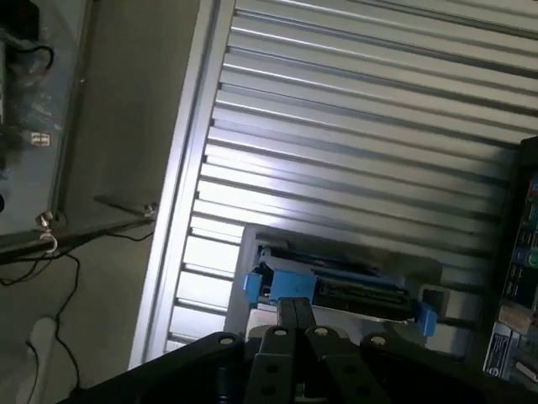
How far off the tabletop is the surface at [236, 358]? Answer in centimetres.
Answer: 26.1 centimetres
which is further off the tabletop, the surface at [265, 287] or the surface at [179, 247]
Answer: The surface at [265, 287]
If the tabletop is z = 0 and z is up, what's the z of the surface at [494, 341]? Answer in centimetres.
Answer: 1.6 centimetres
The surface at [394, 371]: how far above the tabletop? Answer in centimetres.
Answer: 26.2 centimetres
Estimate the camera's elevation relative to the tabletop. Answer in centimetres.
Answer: 35.7 centimetres
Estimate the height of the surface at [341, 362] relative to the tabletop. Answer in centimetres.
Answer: 27.2 centimetres
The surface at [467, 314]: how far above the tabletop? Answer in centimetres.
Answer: 0.0 centimetres
